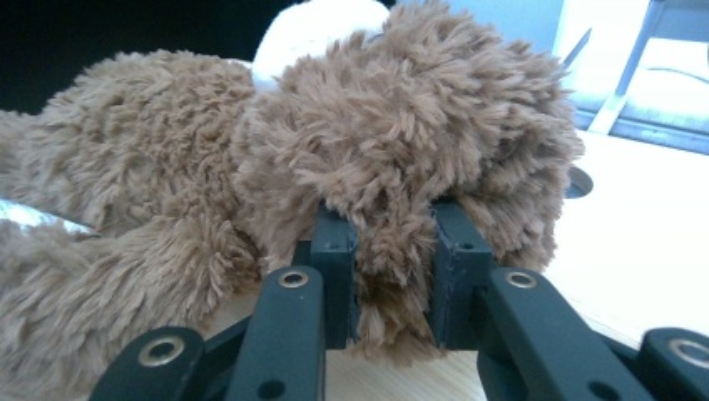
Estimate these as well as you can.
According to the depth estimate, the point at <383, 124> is 8.5 cm from the camera.
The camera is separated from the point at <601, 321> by 21.8 cm.
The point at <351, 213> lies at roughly 8.3 cm from the camera.
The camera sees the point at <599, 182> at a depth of 30.7 cm.
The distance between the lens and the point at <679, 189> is 29.0 cm.
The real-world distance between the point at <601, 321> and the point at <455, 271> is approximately 19.9 cm.
